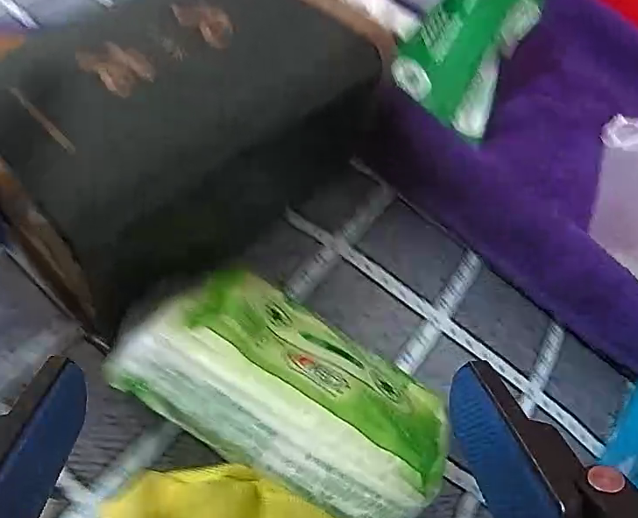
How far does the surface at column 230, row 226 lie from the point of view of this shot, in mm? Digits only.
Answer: 155
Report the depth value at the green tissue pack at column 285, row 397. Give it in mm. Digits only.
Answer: 110
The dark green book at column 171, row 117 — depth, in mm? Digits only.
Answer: 125
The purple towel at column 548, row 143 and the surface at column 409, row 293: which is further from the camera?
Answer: purple towel at column 548, row 143
